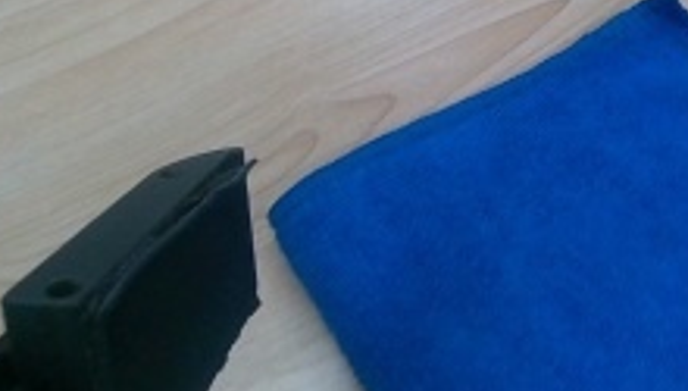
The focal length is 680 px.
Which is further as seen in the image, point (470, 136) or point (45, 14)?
point (45, 14)

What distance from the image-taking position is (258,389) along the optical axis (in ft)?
0.54

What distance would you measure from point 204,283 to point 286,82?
0.422 ft

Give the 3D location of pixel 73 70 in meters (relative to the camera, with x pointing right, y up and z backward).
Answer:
(-0.077, 0.037, -0.212)

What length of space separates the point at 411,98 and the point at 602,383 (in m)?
0.10

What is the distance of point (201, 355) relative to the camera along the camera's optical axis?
8.5 cm

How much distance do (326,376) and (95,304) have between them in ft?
0.34

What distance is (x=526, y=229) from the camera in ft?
0.56

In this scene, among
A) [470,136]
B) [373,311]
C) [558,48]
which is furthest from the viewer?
[558,48]

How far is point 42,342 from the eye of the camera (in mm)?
68

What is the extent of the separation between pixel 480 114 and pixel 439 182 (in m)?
0.03

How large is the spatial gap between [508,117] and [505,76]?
0.076 ft

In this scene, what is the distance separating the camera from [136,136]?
200mm

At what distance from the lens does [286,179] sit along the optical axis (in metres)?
0.19

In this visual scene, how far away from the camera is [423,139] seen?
18.4 centimetres

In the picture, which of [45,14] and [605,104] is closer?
[605,104]

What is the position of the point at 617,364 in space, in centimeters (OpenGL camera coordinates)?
(6.4, -4.0, -15.3)

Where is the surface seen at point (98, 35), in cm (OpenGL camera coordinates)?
(-7.3, 4.9, -21.9)

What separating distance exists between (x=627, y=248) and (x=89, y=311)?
0.14 metres

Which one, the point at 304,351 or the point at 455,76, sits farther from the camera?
the point at 455,76

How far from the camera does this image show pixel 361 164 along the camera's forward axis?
182 millimetres

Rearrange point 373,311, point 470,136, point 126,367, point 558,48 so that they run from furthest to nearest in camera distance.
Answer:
1. point 558,48
2. point 470,136
3. point 373,311
4. point 126,367

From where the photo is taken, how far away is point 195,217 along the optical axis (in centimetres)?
8.2
